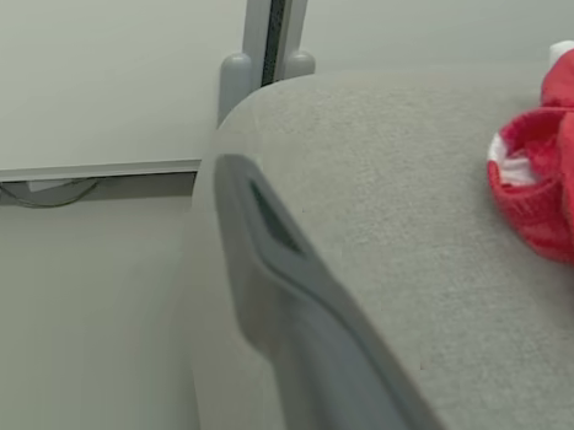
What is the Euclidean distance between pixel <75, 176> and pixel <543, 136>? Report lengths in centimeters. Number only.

60.3

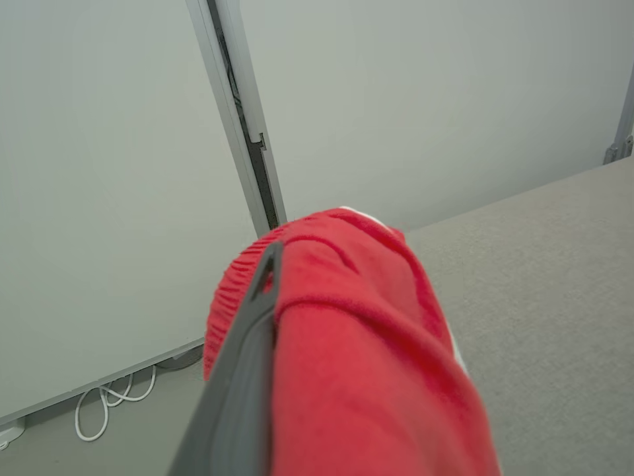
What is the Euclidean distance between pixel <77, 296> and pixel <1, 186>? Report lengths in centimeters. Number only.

23.8

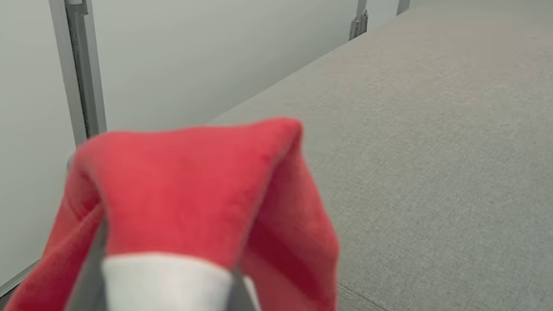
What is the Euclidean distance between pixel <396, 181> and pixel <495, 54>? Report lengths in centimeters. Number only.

43.3

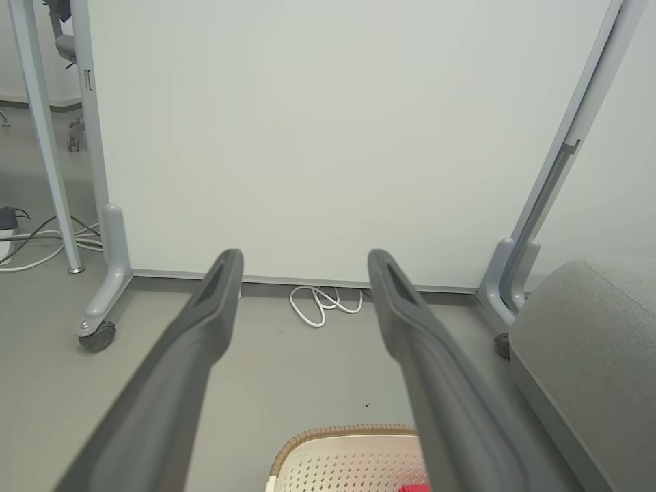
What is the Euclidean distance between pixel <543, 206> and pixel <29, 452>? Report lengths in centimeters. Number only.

112.7

